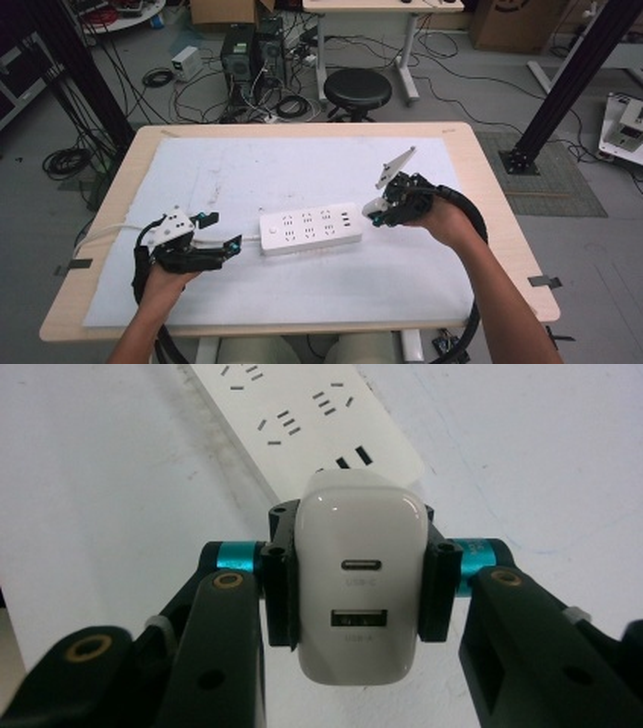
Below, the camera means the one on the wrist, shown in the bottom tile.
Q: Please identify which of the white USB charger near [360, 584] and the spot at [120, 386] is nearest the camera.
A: white USB charger near [360, 584]
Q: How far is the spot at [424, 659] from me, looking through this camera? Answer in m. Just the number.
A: 0.203
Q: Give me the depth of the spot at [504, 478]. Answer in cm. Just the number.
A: 23.4
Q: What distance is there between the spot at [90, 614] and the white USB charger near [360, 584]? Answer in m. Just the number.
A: 0.178
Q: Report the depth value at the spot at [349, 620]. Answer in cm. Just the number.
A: 9.3
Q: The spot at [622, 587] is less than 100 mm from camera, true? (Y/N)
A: N.
